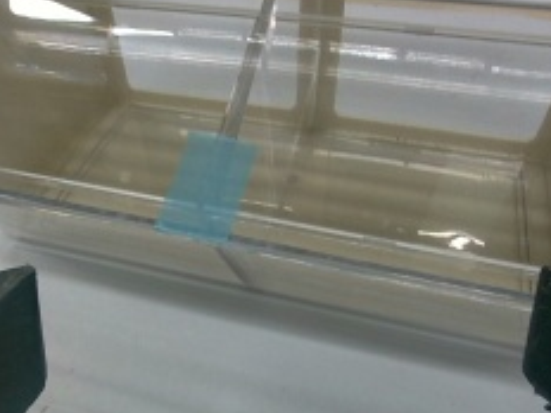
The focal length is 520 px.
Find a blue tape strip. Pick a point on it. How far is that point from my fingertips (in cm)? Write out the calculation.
Where the fingertips would meet: at (275, 283), depth ~ 11.2 cm
Blue tape strip: at (198, 212), depth ~ 13.7 cm
Ahead = object depth - fingertip depth = 13.7 - 11.2 = 2.5 cm
Right of the fingertips ~ -1.8 cm
Down from the fingertips ~ -1.7 cm
Total distance = sqrt(ahead**2 + right**2 + down**2) = sqrt(2.5**2 + (-1.8)**2 + (-1.7)**2) = 3.5 cm
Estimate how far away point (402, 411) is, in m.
0.191
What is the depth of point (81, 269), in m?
0.248
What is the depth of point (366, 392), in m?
0.197
